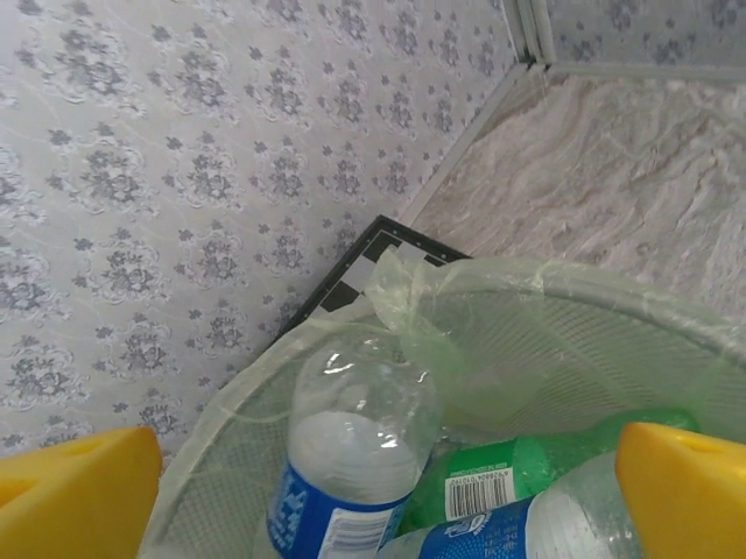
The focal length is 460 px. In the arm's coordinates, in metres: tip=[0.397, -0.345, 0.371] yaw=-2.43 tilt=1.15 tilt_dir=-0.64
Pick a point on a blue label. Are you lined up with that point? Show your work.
Blue label: pixel (305, 512)
Going straight down, the gripper lands at: (503, 526)
Gap right in the image ≈ -0.074 m
Gap up in the image ≈ 0.008 m
Image right, in the arm's axes = (cos(yaw), sin(yaw)) = (cos(-2.43), sin(-2.43)) = (-0.757, -0.653)
Image up, in the arm's axes = (-sin(yaw), cos(yaw)) = (0.653, -0.757)
Move = gap right * image right + gap up * image up = -0.074 * (-0.757, -0.653) + 0.008 * (0.653, -0.757) = (0.061, 0.042) m
New position = tip + move = (0.397, -0.345) + (0.061, 0.042) = (0.458, -0.303) m
Length of the move = sqrt(0.061^2 + 0.042^2) = 0.074 m
Lined up (within 0.02 m)? 0.074 >= 0.02, so no
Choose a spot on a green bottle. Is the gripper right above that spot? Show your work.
Green bottle: pixel (548, 466)
Going straight down, the gripper lands at: (503, 526)
Gap right in the image ≈ 0.018 m
Gap up in the image ≈ 0.022 m
Image right, in the arm's axes = (cos(yaw), sin(yaw)) = (cos(-2.43), sin(-2.43)) = (-0.757, -0.653)
Image up, in the arm's axes = (-sin(yaw), cos(yaw)) = (0.653, -0.757)
Move = gap right * image right + gap up * image up = 0.018 * (-0.757, -0.653) + 0.022 * (0.653, -0.757) = (0.001, -0.028) m
New position = tip + move = (0.397, -0.345) + (0.001, -0.028) = (0.398, -0.373) m
Length of the move = sqrt(0.001^2 + (-0.028)^2) = 0.028 m
Lined up (within 0.02 m)? 0.028 >= 0.02, so no
